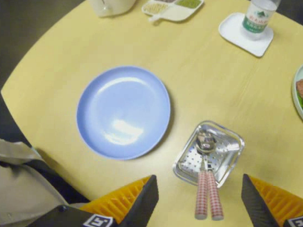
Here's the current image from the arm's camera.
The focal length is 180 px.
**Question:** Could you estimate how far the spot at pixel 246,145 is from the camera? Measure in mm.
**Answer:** ~323 mm

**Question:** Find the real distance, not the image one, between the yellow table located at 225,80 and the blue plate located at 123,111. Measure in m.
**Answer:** ~0.236 m

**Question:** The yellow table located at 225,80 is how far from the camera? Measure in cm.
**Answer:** ~36.6 cm

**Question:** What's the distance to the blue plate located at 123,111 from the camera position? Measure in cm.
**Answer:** ~38.9 cm

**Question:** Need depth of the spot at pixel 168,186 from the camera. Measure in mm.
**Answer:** ~335 mm

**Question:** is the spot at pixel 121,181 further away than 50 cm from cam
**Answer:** no

